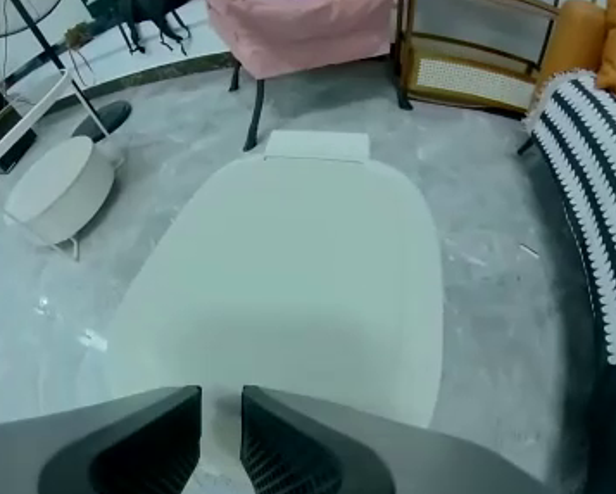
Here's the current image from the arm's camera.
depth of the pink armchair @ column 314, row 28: 60.9 cm.
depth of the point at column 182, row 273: 16.3 cm.
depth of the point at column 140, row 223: 71.7 cm.
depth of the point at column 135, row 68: 121.6 cm.
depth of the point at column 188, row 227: 18.4 cm.
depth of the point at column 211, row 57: 122.2 cm.
